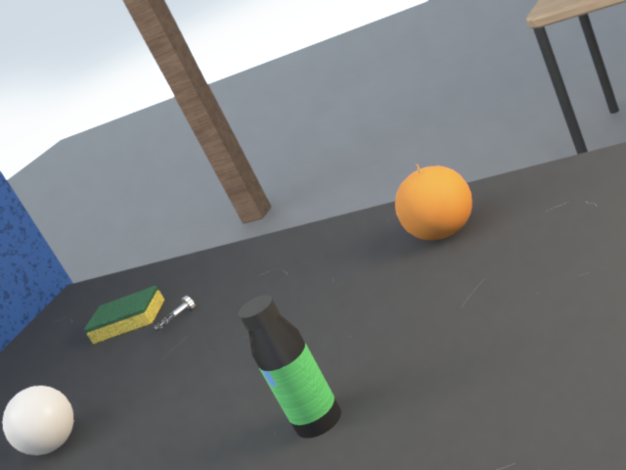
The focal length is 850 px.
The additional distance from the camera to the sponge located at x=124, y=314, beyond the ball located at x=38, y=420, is 21.3 centimetres.
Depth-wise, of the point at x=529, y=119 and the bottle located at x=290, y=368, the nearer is the bottle located at x=290, y=368.
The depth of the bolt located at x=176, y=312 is 102.8 centimetres.
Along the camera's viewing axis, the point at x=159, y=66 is 294.9 centimetres out.
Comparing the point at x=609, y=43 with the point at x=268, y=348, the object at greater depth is the point at x=609, y=43.
